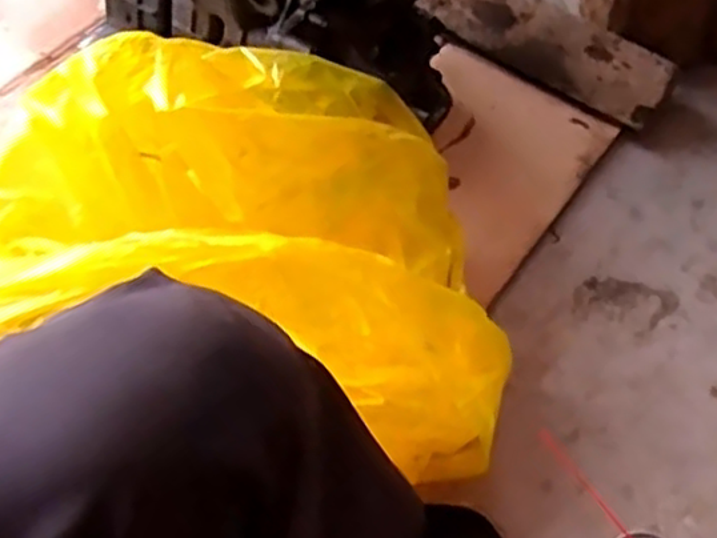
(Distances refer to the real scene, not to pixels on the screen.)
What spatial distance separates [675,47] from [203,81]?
59.8 centimetres

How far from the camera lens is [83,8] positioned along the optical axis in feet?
3.842

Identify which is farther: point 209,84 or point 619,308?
point 619,308

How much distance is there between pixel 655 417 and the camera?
0.812m

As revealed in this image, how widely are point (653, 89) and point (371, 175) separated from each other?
1.357 feet

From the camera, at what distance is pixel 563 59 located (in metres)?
1.013

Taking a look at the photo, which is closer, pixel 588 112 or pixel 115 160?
pixel 115 160

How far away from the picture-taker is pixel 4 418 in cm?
30.2

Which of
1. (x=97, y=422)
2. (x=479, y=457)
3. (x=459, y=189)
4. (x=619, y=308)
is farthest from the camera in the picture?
(x=459, y=189)

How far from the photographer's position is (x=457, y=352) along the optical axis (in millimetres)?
734

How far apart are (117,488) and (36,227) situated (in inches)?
21.57

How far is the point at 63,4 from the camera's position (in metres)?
1.184

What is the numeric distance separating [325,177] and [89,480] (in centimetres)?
52.6

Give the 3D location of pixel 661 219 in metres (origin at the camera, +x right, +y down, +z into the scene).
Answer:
(0.352, -0.058, 0.934)

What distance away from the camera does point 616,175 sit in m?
0.969

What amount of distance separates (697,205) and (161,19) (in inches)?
26.11

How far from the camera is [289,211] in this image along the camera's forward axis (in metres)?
0.795

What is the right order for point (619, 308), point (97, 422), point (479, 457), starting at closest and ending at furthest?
point (97, 422), point (479, 457), point (619, 308)

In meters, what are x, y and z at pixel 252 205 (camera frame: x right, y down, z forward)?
(-0.094, -0.058, 0.773)

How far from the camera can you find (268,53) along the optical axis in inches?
30.01

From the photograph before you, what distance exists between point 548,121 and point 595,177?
0.096 metres

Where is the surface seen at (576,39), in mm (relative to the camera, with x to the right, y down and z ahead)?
(270, -286, 1007)

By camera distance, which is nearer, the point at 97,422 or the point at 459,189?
the point at 97,422
